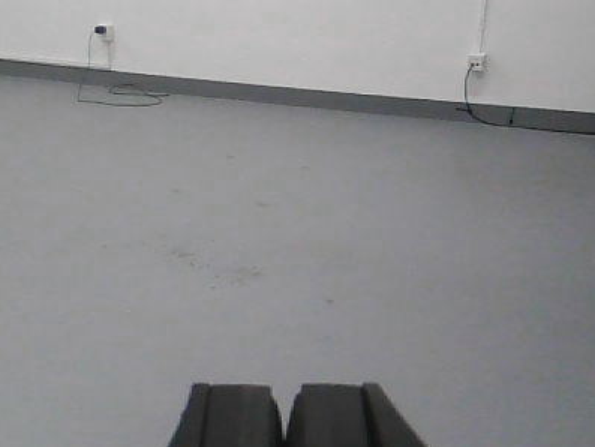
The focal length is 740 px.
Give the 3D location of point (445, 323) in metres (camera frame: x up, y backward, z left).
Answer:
(-0.257, -1.911, -0.381)

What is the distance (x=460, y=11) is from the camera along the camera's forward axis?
3.539 m

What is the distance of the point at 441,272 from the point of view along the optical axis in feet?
7.140

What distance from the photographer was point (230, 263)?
2.208 m

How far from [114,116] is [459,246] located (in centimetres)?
202.1

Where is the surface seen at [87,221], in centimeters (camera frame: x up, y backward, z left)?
(0.8, -246.8, 70.0)

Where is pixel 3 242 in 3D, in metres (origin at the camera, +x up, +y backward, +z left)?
(-0.059, -2.308, 0.916)

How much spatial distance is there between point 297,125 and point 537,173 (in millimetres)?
1157

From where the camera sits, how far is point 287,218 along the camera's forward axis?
252.7 centimetres

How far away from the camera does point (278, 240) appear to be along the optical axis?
2360mm

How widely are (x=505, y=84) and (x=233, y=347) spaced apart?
2356mm

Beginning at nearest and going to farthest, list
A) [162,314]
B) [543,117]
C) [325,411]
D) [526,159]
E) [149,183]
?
[325,411]
[162,314]
[149,183]
[526,159]
[543,117]

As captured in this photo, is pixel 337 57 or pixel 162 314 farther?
pixel 337 57

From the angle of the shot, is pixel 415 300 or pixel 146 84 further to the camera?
pixel 146 84

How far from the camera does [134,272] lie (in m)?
2.135

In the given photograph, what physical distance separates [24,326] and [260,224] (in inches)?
34.59

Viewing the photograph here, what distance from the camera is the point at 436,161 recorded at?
312.3 centimetres

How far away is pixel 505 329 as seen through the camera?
74.60 inches

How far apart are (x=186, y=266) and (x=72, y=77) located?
2.495m

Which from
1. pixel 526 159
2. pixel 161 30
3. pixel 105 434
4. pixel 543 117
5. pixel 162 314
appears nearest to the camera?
pixel 105 434

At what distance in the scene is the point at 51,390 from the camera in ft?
5.283

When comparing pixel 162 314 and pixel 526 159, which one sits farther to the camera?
pixel 526 159

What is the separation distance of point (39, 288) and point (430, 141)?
1.943 metres
